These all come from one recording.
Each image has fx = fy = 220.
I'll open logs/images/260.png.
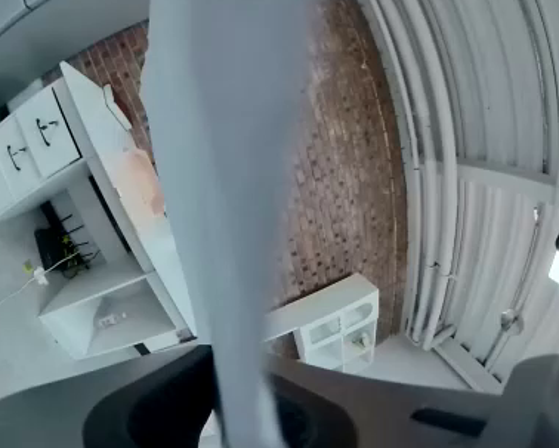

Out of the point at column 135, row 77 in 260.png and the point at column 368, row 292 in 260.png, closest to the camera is the point at column 135, row 77 in 260.png.
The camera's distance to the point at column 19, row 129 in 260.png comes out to 0.481 metres.
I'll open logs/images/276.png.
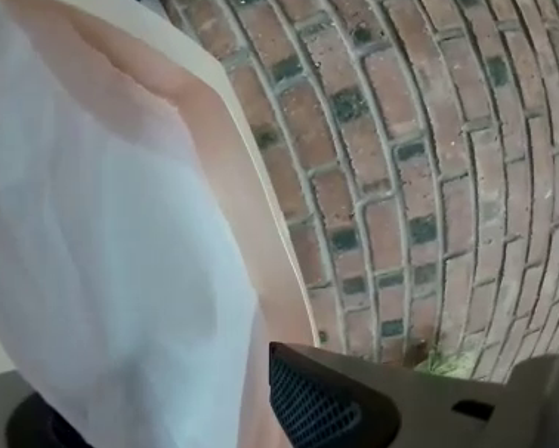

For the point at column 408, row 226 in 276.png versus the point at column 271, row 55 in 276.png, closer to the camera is the point at column 271, row 55 in 276.png.
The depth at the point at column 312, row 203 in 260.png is 1.822 metres.
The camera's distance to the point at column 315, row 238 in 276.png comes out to 0.384 metres.
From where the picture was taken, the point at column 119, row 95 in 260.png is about 1.067 metres away.
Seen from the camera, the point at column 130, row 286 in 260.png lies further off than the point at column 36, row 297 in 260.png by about 0.558 metres.
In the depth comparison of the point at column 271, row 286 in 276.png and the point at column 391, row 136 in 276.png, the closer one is the point at column 271, row 286 in 276.png.
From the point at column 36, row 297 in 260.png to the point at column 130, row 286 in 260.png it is 0.633 metres.
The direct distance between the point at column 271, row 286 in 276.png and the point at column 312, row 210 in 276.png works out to 0.166 metres.
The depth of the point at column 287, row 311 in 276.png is 0.238 metres.
